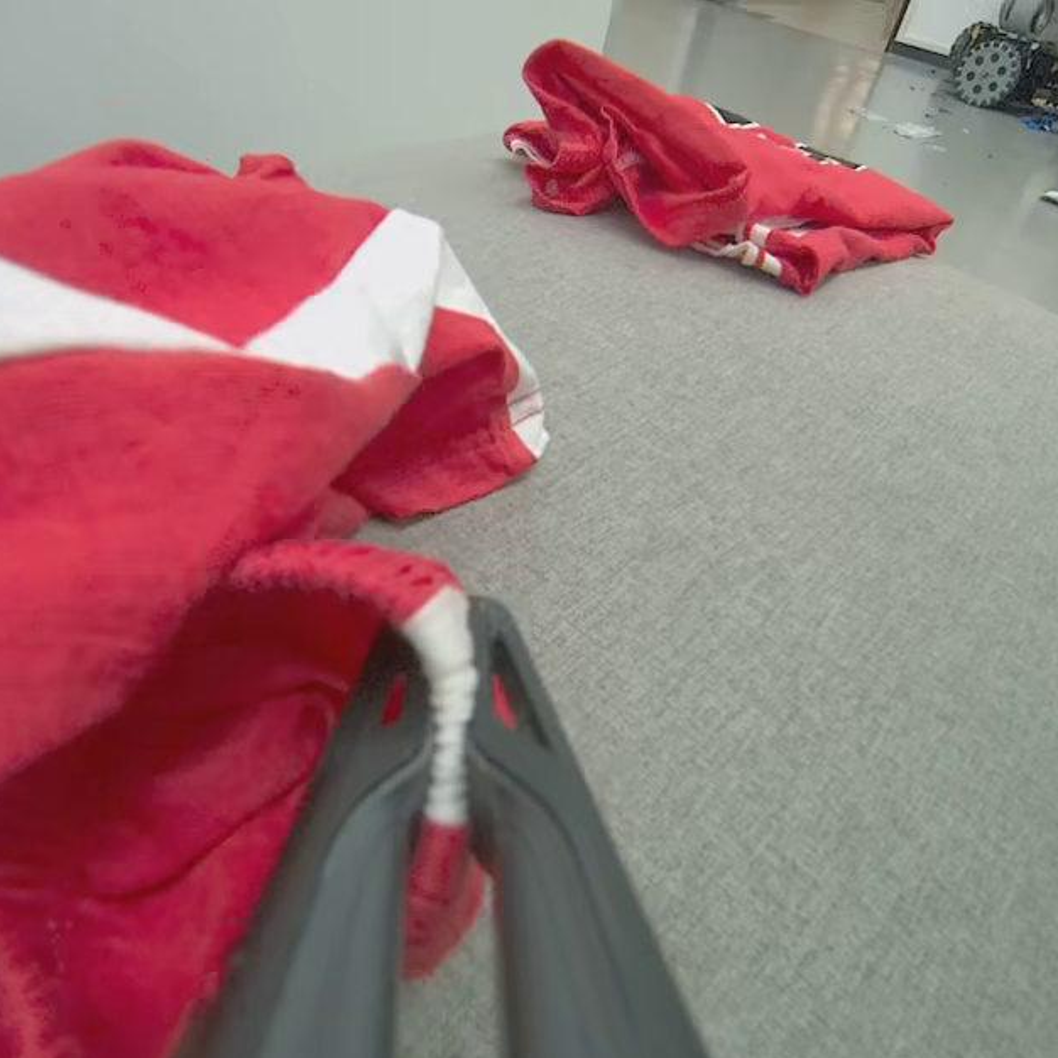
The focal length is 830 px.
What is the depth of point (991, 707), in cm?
19.4
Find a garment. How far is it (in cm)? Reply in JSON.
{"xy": [741, 195], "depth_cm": 33.5}
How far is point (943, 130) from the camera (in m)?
2.587
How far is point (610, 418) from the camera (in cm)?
24.7
